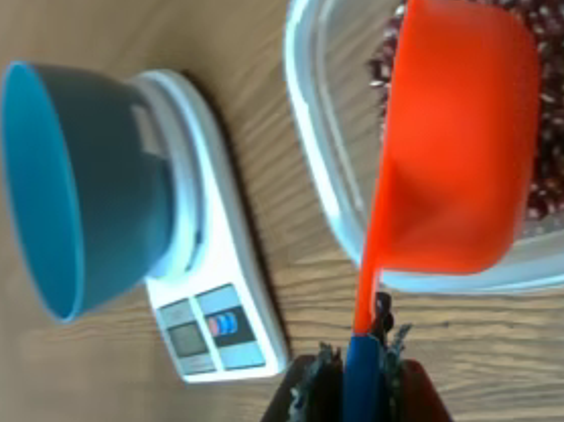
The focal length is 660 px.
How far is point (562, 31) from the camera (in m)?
0.20
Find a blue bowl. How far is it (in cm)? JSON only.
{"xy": [88, 185], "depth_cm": 35.8}
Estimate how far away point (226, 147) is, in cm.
43.3
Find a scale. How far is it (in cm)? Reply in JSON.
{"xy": [209, 299], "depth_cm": 43.5}
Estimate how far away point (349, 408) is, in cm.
7.7
